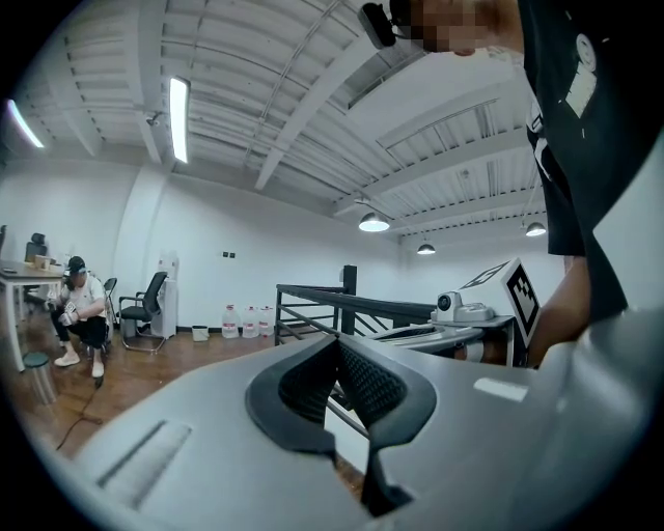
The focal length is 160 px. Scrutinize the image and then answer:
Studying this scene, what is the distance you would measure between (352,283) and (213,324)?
2.295 m

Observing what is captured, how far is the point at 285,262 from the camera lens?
2.877 m

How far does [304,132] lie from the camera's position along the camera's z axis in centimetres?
165.2

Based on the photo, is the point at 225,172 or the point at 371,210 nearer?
the point at 225,172

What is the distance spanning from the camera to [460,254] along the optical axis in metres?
4.263

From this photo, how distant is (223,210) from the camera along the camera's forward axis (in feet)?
7.248

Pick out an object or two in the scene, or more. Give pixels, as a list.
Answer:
- seated person (77, 310)

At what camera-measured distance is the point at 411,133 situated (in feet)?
4.341

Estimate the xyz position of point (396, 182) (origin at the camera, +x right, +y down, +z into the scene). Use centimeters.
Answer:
(105.7, -133.8, 229.5)

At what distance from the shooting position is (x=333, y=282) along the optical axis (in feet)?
11.526

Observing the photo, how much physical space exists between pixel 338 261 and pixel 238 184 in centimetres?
260.8

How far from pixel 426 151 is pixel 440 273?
425.7 cm

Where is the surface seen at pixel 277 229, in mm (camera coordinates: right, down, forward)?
(-1024, -628, 2796)

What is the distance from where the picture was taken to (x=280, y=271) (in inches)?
110.34

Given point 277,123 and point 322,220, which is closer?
point 277,123

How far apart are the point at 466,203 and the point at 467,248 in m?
1.984

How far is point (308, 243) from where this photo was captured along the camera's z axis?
125.47 inches

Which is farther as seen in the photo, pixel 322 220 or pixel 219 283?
pixel 322 220
